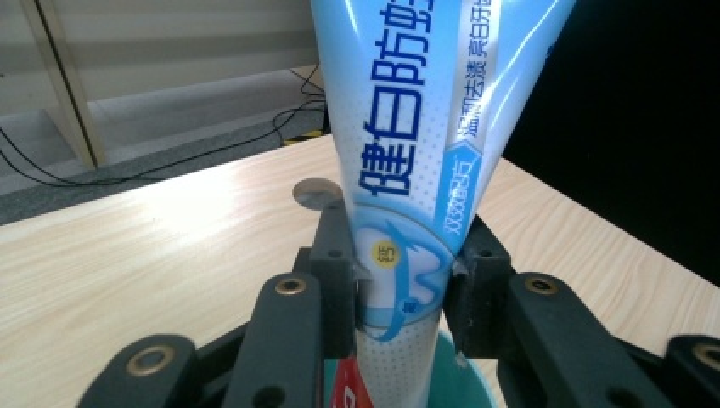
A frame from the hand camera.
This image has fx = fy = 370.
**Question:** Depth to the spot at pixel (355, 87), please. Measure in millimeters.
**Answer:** about 76 millimeters

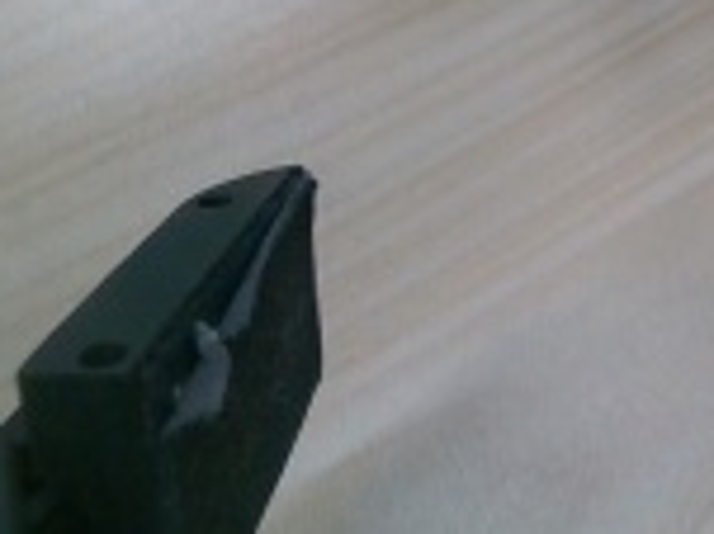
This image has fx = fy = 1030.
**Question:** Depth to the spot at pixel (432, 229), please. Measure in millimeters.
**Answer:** about 156 millimeters

